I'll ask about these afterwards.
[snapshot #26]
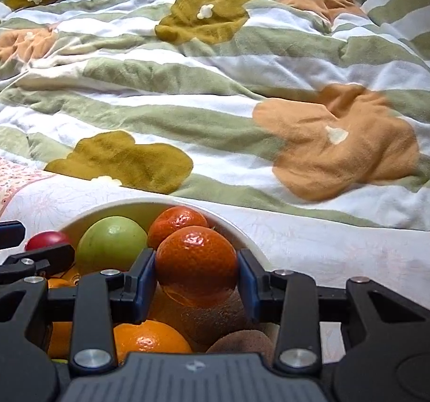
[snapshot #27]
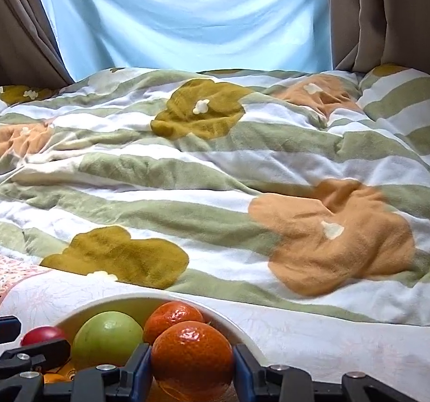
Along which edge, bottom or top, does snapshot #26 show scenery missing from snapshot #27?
bottom
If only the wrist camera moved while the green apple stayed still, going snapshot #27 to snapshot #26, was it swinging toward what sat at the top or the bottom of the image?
the bottom
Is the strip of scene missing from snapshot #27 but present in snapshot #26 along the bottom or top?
bottom
